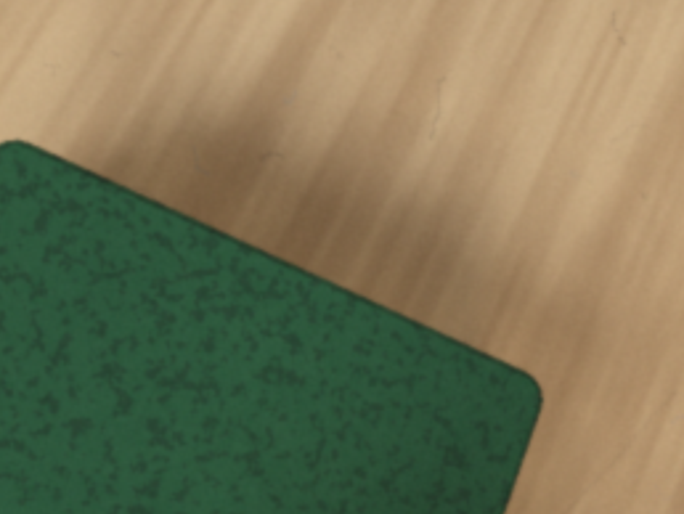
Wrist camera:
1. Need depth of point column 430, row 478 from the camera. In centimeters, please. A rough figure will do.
15 centimeters.
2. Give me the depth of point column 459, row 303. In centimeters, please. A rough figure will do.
19 centimeters.
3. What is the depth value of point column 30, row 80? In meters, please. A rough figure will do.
0.18 meters.
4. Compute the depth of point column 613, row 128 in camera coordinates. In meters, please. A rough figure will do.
0.20 meters.
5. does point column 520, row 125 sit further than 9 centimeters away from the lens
Yep.
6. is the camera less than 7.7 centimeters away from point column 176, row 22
Nope.
